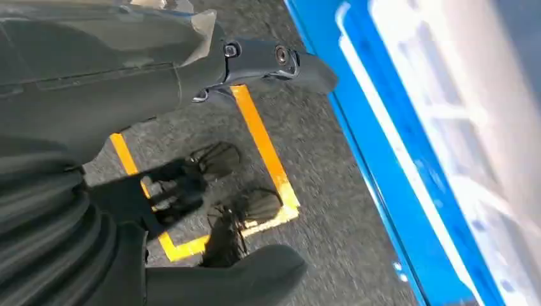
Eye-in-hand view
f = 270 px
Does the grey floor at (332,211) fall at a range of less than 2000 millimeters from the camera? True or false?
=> true
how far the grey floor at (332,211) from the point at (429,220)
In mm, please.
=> Close to 289 millimeters.
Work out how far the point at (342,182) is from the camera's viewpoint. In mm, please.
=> It's roughly 701 millimeters from the lens.
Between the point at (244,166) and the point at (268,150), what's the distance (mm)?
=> That's roughly 81 millimeters.
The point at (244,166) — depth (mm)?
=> Estimated at 742 millimeters.
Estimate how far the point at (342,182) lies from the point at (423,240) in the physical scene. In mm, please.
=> ~262 millimeters
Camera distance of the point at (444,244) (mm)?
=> Approximately 448 millimeters.
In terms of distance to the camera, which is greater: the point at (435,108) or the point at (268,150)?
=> The point at (268,150) is farther.
